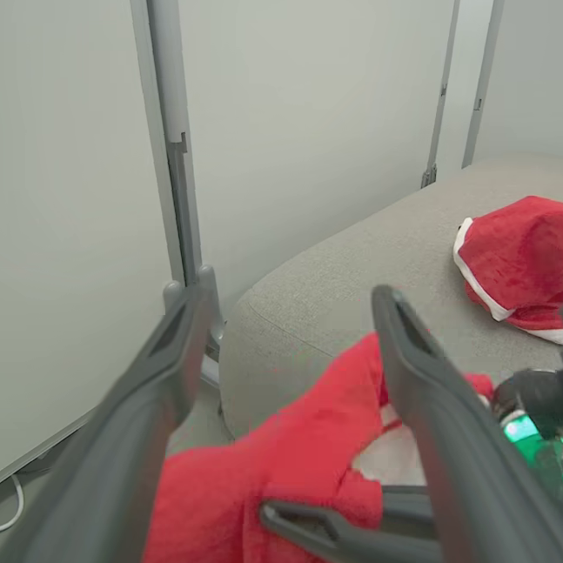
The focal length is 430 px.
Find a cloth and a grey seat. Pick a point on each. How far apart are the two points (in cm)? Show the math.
Cloth: at (534, 251), depth ≈ 43.2 cm
Grey seat: at (298, 318), depth ≈ 52.7 cm
Difference across the image ≈ 25.5 cm
Depth difference = 52.7 - 43.2 = 9.5 cm
Distance = sqrt(difference across the image^2 + depth difference^2) = sqrt(25.5^2 + 9.5^2) = 27.2 cm
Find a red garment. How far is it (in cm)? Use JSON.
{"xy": [213, 552], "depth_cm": 14.7}
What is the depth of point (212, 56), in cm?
70.2
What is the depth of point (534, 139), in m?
1.35
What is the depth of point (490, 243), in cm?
47.2
